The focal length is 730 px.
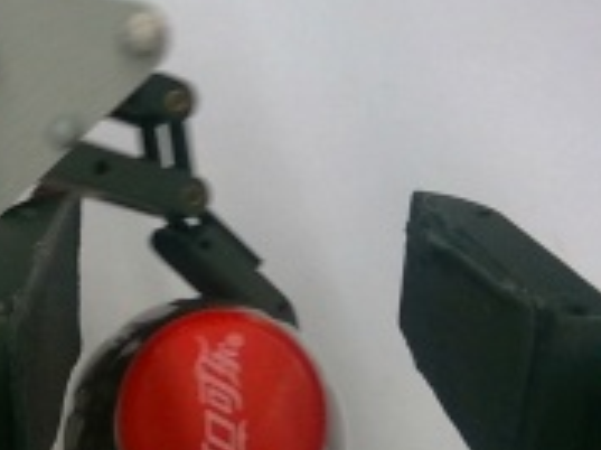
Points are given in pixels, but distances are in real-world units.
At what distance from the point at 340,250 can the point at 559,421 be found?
9.63 inches

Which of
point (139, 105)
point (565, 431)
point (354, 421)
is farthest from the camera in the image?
point (354, 421)

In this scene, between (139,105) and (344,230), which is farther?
(344,230)

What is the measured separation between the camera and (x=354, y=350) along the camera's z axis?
1.023 ft

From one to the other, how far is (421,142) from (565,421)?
274 millimetres

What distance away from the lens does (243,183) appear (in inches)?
12.87

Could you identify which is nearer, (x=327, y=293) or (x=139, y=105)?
(x=139, y=105)

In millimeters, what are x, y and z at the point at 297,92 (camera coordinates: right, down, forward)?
(-3, -62, 345)

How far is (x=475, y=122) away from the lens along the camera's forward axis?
1.163 feet

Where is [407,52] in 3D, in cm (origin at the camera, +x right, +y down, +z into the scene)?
(5.0, -8.3, 36.1)

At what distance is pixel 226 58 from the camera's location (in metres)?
0.344

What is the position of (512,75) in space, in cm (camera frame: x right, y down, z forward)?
(9.8, -7.1, 36.6)

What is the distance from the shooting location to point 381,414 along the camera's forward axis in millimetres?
306

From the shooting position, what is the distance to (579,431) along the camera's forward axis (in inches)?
3.18

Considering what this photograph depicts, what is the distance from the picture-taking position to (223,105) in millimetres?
337

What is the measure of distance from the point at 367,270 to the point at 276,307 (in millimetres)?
152

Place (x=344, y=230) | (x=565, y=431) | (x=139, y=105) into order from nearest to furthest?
1. (x=565, y=431)
2. (x=139, y=105)
3. (x=344, y=230)

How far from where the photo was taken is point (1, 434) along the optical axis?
6.9 centimetres

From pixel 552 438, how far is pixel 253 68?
0.935ft

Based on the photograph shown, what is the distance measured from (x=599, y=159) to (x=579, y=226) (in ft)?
0.117

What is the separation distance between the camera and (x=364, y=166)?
339 mm

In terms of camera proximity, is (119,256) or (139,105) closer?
(139,105)
